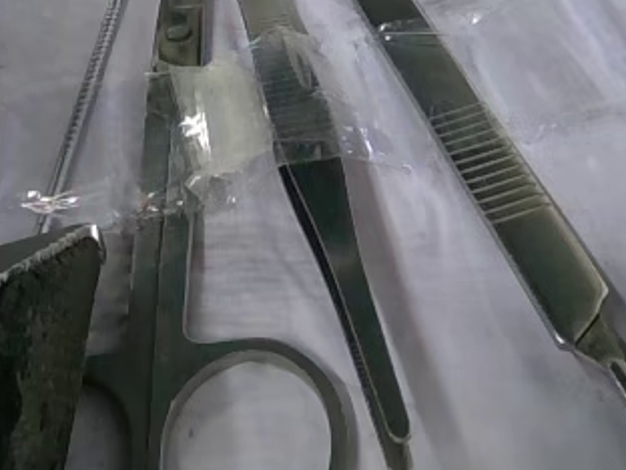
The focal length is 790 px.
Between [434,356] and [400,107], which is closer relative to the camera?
[434,356]

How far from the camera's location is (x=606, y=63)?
0.12 m

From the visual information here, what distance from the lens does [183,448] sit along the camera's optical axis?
0.295 ft

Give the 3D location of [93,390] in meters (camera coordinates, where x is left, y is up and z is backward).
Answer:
(0.026, -0.018, -0.093)

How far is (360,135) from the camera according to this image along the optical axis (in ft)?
0.37

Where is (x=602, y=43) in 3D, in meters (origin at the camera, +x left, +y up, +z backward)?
(-0.044, 0.029, -0.119)

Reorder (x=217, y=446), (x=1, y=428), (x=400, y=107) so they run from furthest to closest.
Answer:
(x=400, y=107) → (x=217, y=446) → (x=1, y=428)

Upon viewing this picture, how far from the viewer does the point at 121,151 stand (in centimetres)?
11.4

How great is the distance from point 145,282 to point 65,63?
0.151 feet

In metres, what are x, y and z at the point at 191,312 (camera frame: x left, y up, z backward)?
(0.015, -0.010, -0.100)

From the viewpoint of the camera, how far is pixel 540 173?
0.358 feet

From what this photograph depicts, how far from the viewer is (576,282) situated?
0.310 ft

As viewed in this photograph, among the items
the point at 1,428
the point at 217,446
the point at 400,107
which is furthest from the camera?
the point at 400,107

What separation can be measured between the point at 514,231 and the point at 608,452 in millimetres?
29

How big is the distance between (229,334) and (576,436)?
0.137 ft

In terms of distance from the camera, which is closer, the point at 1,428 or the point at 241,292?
the point at 1,428

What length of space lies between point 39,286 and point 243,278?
0.03 metres

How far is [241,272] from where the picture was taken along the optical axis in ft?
0.34

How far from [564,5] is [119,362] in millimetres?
88

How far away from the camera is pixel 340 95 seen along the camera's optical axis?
0.389 ft

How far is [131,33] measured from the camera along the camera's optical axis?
130 millimetres

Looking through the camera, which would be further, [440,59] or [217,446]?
[440,59]

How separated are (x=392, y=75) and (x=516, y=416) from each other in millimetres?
56
